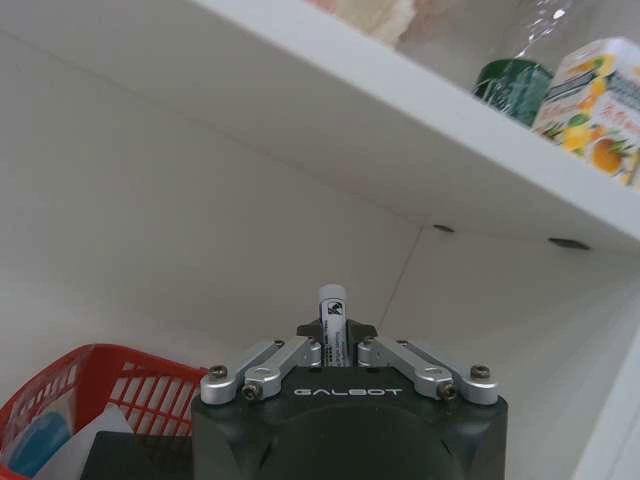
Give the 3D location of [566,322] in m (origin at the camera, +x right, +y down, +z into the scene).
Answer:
(0.129, 0.041, 0.198)

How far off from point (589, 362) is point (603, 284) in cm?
3.9

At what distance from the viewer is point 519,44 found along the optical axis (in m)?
0.25

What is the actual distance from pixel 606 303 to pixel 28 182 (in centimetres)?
40.8

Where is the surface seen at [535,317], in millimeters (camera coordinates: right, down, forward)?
(124, 42, 218)

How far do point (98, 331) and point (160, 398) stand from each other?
8.1cm

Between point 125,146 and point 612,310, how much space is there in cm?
35.5

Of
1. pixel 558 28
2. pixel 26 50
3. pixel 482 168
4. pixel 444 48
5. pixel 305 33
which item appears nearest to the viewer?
pixel 305 33

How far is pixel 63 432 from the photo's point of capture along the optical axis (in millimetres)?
283

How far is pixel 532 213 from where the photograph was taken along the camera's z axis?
0.19m

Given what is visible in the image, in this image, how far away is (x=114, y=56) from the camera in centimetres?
23.3

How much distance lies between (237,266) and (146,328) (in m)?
0.10

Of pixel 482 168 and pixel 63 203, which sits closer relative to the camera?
pixel 482 168

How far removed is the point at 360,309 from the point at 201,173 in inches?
7.78

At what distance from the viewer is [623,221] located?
0.16 metres

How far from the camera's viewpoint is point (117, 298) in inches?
13.45

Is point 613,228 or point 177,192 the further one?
point 177,192

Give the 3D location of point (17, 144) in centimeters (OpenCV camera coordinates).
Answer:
(-24.4, -8.0, 31.5)

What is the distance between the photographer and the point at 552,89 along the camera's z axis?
21.7cm

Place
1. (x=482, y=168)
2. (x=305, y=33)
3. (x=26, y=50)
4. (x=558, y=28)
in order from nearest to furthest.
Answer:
(x=305, y=33) < (x=482, y=168) < (x=558, y=28) < (x=26, y=50)

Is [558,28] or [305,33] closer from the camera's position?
[305,33]

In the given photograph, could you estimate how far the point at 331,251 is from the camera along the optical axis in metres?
0.37

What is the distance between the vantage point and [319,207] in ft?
1.21
